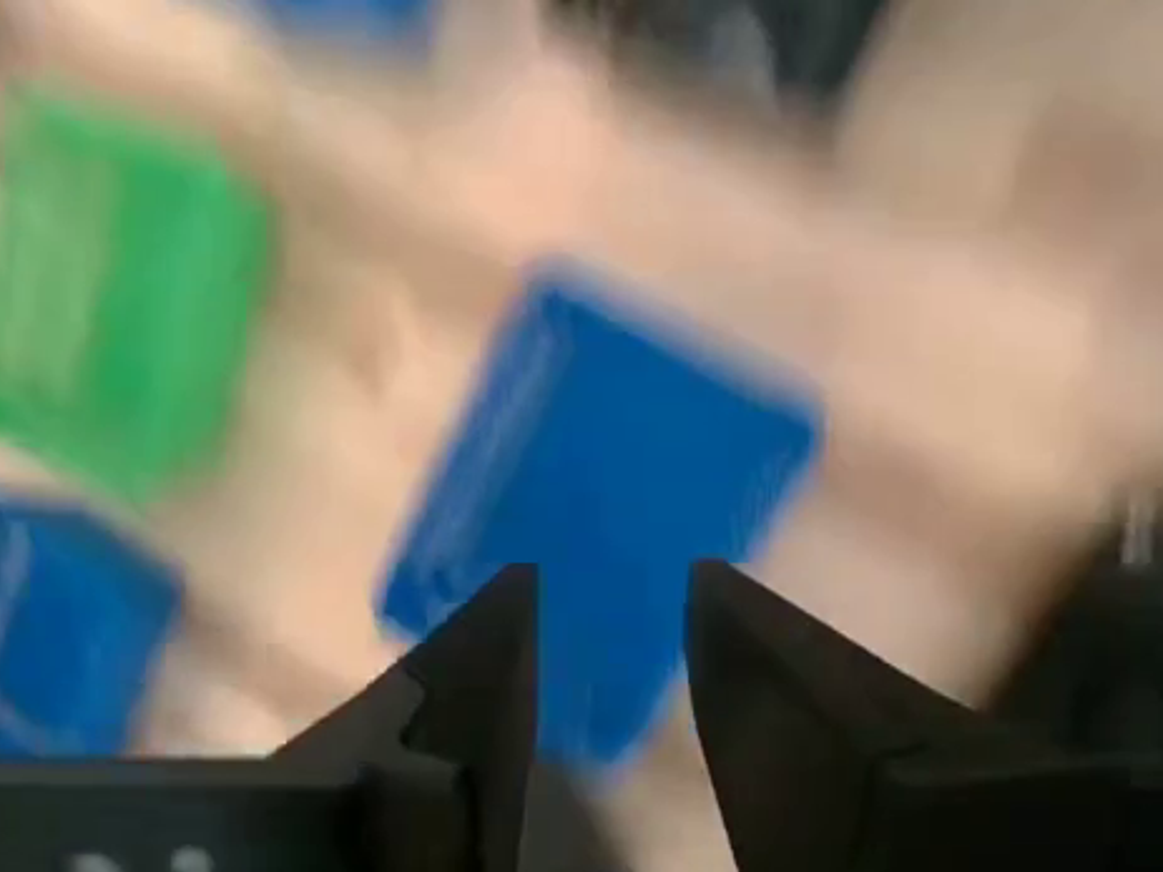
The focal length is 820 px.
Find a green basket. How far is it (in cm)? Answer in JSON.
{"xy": [121, 287], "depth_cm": 39.8}
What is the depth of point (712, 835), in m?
0.353
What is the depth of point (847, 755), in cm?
6.1
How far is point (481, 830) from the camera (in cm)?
6.4
